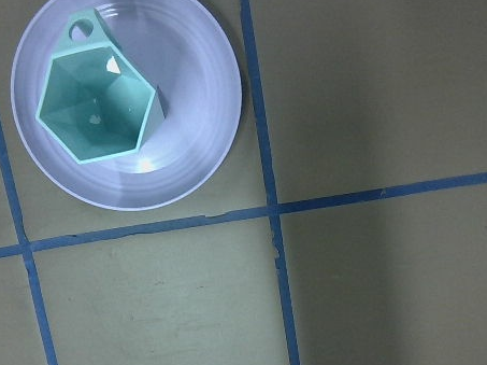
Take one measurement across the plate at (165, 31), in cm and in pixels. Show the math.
Physical size ≈ 20.1 cm
Edge pixels: (11, 91), (241, 91)
Size in pixels = 241 - 11 = 230 px
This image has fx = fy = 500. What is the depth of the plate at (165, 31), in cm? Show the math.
Depth = focal length · physical size / size in pixels = 500 · 20.1 / 230 = 43.7 cm
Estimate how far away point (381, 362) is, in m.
0.49
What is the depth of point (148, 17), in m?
0.43
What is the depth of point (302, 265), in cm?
47.8
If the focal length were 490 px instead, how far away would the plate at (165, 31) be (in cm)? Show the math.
Depth = focal length · physical size / size in pixels = 490 · 20.1 / 230 = 42.8 cm
